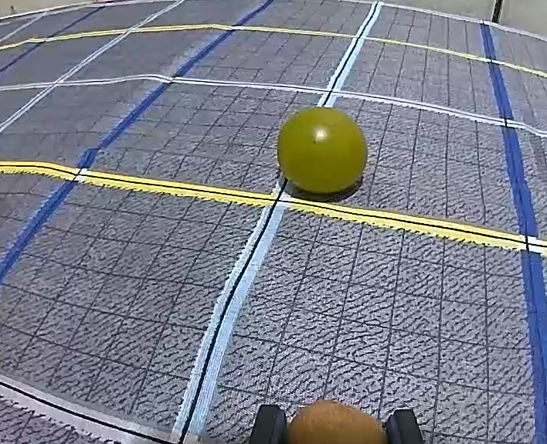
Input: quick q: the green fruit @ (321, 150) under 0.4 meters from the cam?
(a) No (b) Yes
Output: b
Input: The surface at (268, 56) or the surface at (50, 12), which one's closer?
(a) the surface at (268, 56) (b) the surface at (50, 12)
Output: a
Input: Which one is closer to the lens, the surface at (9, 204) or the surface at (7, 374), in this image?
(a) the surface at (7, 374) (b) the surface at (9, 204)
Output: a
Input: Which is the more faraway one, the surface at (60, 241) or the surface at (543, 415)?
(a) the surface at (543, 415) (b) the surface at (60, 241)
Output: b
